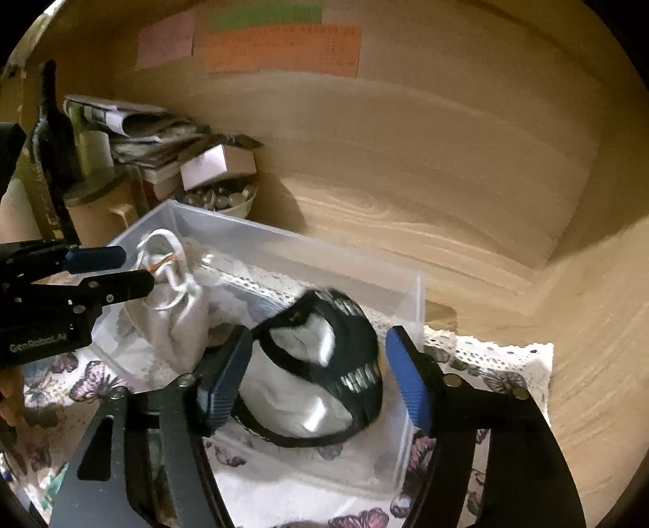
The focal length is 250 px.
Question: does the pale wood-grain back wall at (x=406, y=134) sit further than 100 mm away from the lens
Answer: Yep.

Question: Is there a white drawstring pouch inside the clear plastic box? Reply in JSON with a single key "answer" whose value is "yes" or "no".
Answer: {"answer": "yes"}

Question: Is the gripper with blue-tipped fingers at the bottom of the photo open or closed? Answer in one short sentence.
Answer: The gripper is open.

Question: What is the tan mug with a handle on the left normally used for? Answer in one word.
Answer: Drinking

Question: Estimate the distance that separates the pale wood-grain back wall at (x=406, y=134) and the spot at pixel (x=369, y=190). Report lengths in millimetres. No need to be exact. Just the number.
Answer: 83

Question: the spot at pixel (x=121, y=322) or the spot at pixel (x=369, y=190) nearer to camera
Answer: spot at pixel (x=121, y=322)

